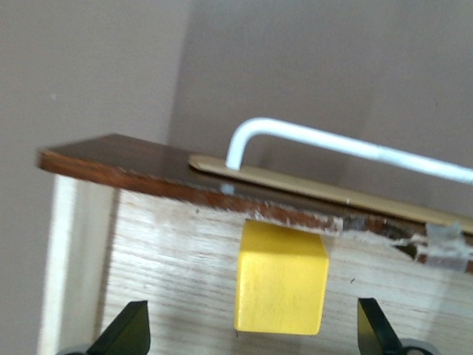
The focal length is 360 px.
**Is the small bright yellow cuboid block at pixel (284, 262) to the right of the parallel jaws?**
yes

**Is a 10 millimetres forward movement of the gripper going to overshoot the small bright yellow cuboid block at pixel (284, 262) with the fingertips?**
no

